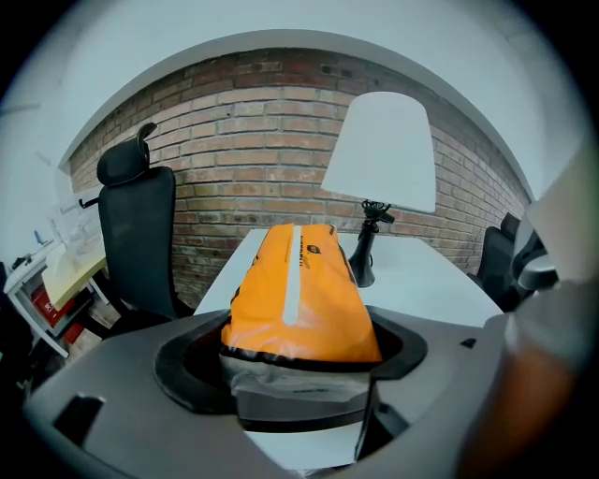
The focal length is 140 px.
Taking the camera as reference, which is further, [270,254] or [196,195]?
[196,195]

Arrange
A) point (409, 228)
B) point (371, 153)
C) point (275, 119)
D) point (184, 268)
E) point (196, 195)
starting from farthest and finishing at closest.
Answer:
point (184, 268), point (409, 228), point (196, 195), point (275, 119), point (371, 153)

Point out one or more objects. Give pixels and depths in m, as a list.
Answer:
- packet (300, 290): 0.101 m

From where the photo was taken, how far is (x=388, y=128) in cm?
14.2

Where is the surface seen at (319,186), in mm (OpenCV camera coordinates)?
(85, -203, 506)

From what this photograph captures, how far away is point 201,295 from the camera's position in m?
0.779

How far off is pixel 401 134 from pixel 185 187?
0.717 meters

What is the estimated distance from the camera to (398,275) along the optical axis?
1.118 ft

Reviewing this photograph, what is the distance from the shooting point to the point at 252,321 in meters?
0.085

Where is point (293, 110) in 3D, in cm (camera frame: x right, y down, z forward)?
(-1.2, -44.8, 38.5)

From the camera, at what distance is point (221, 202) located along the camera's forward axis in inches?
20.77

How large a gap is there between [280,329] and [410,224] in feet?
2.471

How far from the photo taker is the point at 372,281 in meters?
0.313

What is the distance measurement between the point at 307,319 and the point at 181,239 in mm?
791

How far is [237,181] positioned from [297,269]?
20.09 inches

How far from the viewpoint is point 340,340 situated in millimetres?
75

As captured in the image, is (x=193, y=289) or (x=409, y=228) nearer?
(x=409, y=228)

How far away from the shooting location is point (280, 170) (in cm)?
48.0
